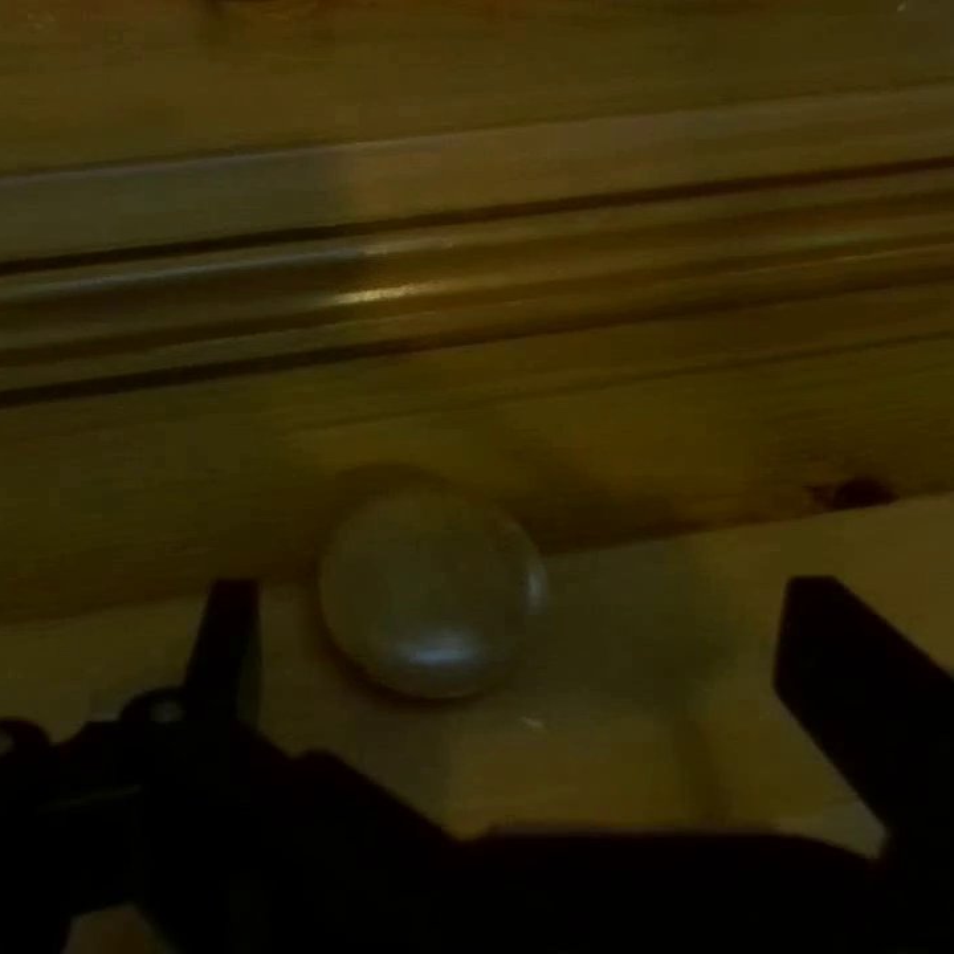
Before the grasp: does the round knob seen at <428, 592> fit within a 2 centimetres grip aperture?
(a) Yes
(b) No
b

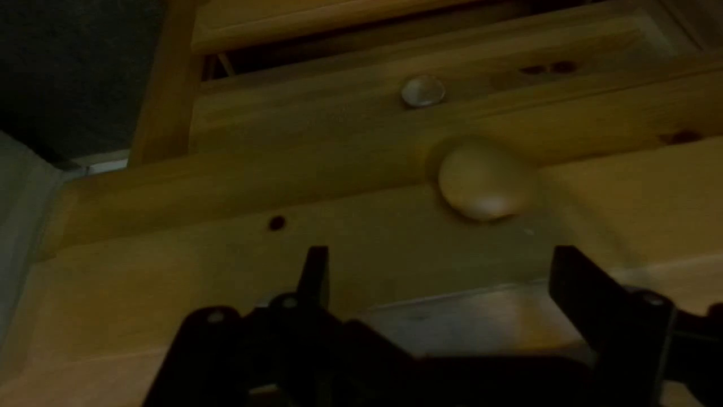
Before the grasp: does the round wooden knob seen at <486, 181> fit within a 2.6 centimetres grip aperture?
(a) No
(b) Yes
a

